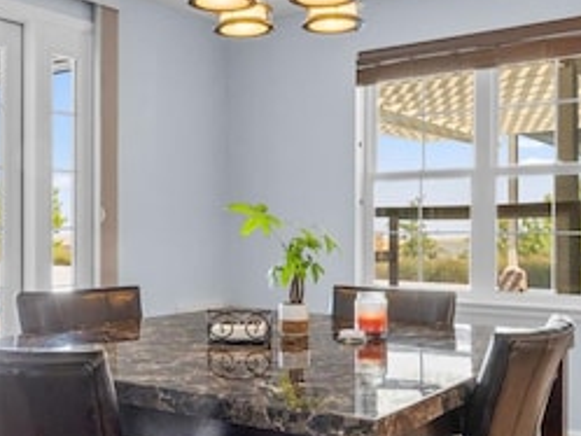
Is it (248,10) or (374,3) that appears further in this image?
(374,3)

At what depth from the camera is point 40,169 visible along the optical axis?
13.0 ft

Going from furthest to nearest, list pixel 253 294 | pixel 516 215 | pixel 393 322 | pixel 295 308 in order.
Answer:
pixel 253 294 → pixel 516 215 → pixel 393 322 → pixel 295 308

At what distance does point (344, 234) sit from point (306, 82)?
99 centimetres

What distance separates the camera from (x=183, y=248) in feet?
15.8

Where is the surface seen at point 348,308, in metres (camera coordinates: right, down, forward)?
(0.21, 0.33, 2.76)

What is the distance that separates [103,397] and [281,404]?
1.02 feet

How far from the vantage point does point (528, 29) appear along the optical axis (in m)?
4.07

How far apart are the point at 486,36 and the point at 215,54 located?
1811 mm

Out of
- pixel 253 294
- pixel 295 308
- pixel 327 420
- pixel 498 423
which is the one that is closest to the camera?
pixel 327 420

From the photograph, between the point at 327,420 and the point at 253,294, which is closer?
the point at 327,420

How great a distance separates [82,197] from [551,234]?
8.32 feet

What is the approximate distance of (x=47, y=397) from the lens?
125cm

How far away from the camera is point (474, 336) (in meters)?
2.23

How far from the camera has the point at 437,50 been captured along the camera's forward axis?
4.36 m

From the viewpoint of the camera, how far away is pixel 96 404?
1.24 metres

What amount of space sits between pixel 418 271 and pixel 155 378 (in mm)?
3109

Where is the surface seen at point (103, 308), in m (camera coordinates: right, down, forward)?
(-0.65, 0.32, 2.63)

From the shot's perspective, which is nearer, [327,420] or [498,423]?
[327,420]

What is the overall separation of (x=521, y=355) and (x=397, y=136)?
3.18 meters

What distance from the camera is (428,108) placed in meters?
4.52

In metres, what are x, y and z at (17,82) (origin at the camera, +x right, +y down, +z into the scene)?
(-1.41, -0.70, 3.93)

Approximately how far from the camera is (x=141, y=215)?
4.55 meters
